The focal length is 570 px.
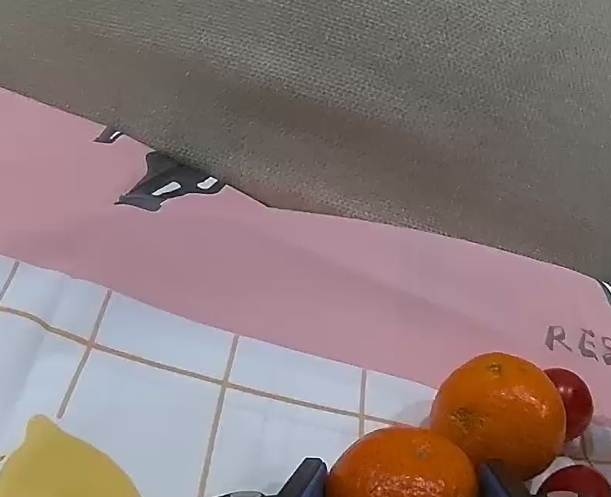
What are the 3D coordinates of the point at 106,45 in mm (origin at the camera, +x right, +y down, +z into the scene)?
(-112, -113, 288)

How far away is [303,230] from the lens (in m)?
0.25

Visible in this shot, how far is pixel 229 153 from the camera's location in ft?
1.00

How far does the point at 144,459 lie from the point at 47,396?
3.7cm

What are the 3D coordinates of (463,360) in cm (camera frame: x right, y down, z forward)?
(6.4, 4.5, 22.3)

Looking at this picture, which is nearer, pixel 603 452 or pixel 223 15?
pixel 603 452

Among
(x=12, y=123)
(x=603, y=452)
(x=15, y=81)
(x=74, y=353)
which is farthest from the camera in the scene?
(x=15, y=81)

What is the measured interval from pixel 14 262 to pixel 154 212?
0.06m

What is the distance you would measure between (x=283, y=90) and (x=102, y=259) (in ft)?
0.45

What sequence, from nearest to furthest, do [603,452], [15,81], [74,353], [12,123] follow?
[74,353] → [603,452] → [12,123] → [15,81]

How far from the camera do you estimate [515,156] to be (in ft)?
0.96

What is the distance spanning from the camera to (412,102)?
0.29m

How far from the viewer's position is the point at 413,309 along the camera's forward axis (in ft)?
0.77

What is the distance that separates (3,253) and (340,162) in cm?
17.5

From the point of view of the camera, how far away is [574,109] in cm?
28.1

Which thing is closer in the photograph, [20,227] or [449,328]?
[20,227]

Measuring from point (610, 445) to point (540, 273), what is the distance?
107 millimetres

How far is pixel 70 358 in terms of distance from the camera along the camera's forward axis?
17.4cm

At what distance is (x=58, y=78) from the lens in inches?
11.64

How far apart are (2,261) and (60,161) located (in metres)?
0.08

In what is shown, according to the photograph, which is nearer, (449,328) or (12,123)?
(449,328)

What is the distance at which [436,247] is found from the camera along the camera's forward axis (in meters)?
0.27

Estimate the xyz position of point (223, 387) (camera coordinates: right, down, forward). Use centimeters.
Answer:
(-2.8, 4.5, 18.4)
